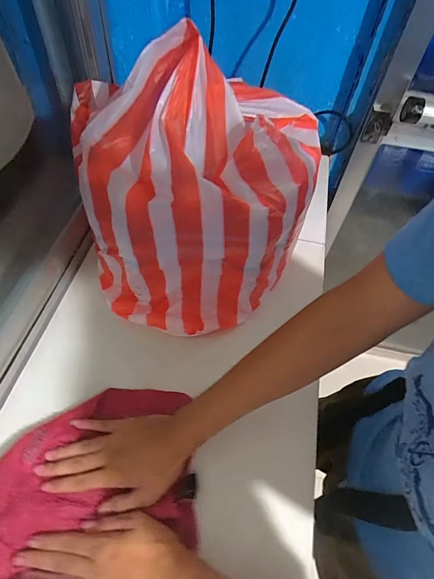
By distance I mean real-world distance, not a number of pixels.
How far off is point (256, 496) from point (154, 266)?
32.1cm

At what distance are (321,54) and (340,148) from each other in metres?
0.217

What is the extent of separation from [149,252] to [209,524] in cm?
33.7

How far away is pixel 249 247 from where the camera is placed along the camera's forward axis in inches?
17.18

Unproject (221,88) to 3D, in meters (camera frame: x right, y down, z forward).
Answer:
(0.005, -0.230, 0.396)

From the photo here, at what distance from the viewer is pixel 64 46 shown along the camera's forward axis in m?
0.537

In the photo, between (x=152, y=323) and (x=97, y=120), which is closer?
(x=97, y=120)

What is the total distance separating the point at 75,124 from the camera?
1.577 feet

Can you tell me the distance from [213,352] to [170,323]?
184 millimetres

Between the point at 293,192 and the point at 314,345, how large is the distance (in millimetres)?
197

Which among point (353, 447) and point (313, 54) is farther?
point (313, 54)

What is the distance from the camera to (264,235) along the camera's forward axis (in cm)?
42.9

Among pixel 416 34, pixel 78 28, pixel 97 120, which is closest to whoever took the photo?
pixel 97 120

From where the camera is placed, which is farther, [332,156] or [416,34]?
[332,156]

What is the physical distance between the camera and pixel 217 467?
1.450 feet

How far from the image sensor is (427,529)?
29.3cm

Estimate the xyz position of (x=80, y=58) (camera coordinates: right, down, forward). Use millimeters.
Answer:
(-216, -365, 546)

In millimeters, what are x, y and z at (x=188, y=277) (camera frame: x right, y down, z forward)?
(-39, -16, 476)

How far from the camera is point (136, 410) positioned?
0.473 metres

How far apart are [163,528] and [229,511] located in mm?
83

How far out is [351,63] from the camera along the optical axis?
683 millimetres

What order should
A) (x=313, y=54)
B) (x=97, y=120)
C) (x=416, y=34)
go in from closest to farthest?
(x=97, y=120) < (x=416, y=34) < (x=313, y=54)

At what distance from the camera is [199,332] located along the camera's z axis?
524mm
